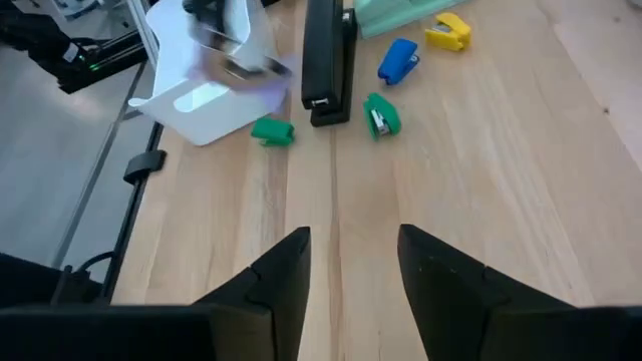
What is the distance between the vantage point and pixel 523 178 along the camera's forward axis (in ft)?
0.69

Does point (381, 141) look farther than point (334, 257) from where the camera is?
Yes

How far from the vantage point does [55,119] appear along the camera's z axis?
2.66m

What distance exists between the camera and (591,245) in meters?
0.18

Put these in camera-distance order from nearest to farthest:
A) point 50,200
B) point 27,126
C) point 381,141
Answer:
point 381,141 → point 50,200 → point 27,126

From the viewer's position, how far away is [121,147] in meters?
2.03

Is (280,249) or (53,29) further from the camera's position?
(53,29)

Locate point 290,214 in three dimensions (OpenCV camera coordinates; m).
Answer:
(-0.026, 0.026, 0.271)

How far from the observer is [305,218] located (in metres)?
0.26

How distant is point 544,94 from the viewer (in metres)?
0.23

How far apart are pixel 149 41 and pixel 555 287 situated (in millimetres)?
501

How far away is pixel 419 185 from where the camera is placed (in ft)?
0.78

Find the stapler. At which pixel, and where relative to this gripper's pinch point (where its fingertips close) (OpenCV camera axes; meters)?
(329, 60), offset (-0.004, -0.125, 0.172)

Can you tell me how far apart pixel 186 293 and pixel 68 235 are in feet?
6.58

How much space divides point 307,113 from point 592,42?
0.760 feet

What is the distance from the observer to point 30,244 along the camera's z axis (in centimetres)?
192.3

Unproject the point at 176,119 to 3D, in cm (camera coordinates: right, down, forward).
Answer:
(-14.2, -6.2, 31.5)

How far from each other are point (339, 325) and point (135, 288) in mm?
204
